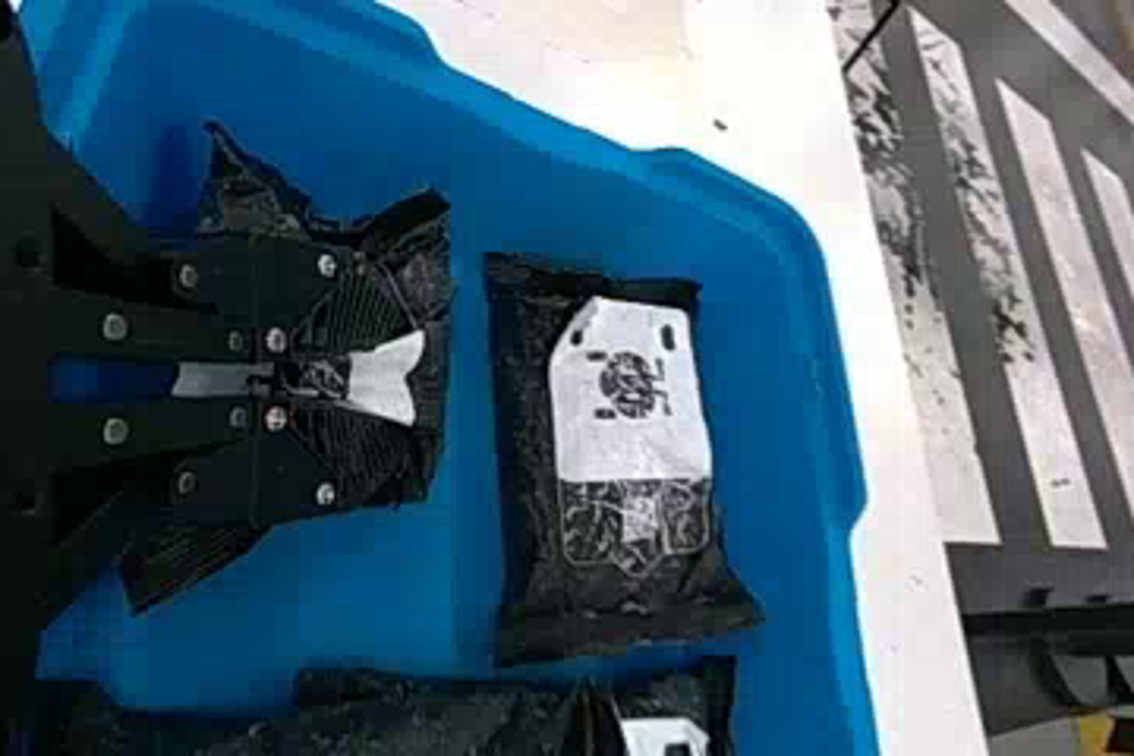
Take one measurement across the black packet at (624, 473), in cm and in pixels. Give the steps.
Actual size ≈ 13.0 cm
Endpoints: (618, 280), (630, 642)
Size in pixels = √((630 - 618)² + (642 - 280)²) = 362 px
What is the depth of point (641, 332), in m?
0.245
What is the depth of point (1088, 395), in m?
2.687
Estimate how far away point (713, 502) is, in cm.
24.0
